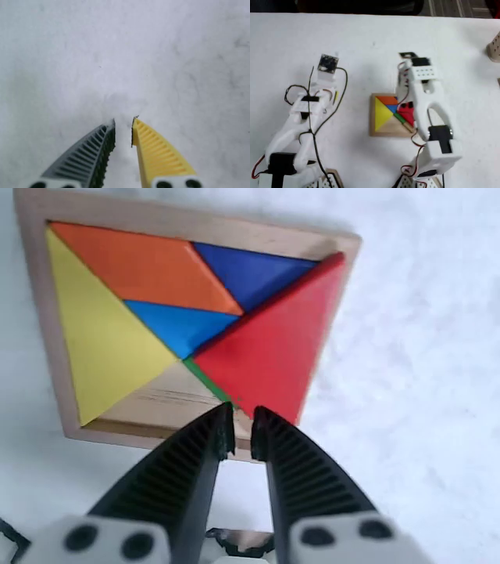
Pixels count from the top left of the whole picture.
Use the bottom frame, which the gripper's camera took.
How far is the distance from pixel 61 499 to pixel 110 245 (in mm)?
175

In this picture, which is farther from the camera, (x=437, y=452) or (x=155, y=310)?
(x=437, y=452)

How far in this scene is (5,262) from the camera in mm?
143

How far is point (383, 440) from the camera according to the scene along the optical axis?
0.625 feet

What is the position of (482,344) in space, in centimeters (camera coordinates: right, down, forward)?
(9.9, -1.4, 15.7)

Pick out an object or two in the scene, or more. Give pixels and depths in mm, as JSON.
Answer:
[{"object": "yellow triangle", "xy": [101, 338], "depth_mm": 151}, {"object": "red triangle", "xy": [269, 344], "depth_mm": 145}]

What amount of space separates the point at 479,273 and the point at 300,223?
0.243 ft

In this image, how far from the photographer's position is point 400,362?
0.164 m

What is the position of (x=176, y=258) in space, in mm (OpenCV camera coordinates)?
(-30, -44, 131)

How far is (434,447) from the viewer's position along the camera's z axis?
19.2 centimetres

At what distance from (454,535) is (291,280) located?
210 millimetres

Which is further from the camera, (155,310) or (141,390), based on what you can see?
(141,390)

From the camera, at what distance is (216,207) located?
0.130 m

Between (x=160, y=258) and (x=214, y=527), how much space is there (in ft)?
0.595

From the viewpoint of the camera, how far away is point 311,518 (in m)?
0.083

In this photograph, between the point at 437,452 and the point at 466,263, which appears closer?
the point at 466,263

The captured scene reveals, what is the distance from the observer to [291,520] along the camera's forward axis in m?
0.084

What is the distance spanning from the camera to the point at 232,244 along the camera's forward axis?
0.425ft
